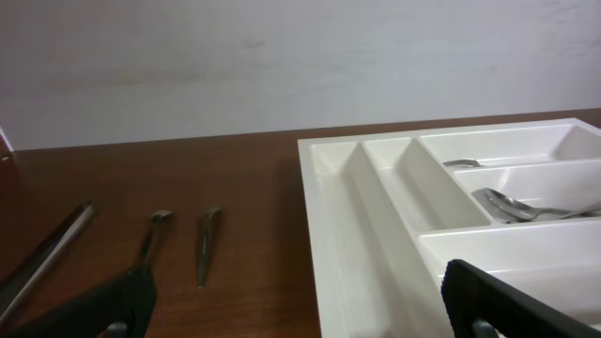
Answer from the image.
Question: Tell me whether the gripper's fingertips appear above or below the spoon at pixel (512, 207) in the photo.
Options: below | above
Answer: below

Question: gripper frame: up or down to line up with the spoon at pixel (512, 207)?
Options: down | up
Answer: down

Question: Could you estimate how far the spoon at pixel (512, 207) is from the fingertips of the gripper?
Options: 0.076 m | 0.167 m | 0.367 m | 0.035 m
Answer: 0.367 m

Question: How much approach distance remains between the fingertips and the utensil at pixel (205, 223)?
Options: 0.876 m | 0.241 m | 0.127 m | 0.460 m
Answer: 0.241 m

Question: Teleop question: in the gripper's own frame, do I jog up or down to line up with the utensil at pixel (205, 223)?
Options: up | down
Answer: down

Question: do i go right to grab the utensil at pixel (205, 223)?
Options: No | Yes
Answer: No

